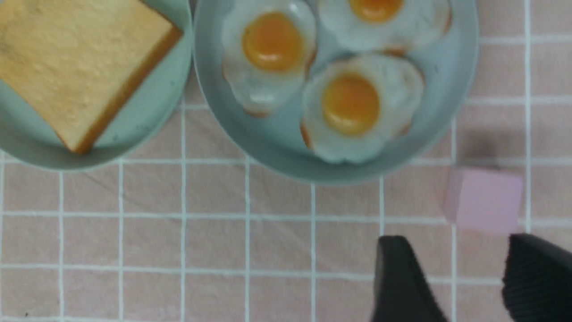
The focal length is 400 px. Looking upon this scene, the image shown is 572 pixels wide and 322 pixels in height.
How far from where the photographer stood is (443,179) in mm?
278

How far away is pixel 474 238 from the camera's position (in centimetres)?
27.6

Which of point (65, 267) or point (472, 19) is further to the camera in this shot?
point (65, 267)

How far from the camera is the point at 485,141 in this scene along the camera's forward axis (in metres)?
0.275

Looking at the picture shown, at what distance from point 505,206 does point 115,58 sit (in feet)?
0.891

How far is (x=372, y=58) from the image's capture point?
27.7 centimetres

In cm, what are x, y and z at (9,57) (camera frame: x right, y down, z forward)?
(-20.7, -8.0, 29.4)

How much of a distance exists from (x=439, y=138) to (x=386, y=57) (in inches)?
2.58

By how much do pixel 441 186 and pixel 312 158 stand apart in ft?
0.297

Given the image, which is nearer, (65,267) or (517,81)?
(517,81)

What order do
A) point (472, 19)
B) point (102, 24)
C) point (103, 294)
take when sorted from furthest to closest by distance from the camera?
point (103, 294), point (102, 24), point (472, 19)

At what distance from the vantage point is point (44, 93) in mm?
291

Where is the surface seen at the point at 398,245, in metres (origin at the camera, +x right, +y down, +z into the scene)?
(0.027, 0.020, 0.107)

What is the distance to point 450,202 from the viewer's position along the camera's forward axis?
0.866ft

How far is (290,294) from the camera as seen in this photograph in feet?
0.952

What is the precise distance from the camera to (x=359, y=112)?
10.76 inches

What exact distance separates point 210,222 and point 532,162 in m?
0.226

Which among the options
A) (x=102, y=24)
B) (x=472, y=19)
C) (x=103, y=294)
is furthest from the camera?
(x=103, y=294)

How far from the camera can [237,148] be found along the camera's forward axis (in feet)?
0.966

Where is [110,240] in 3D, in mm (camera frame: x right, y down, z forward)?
(-138, 54, 306)

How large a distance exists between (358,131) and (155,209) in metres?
0.159

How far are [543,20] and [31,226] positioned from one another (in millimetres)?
396
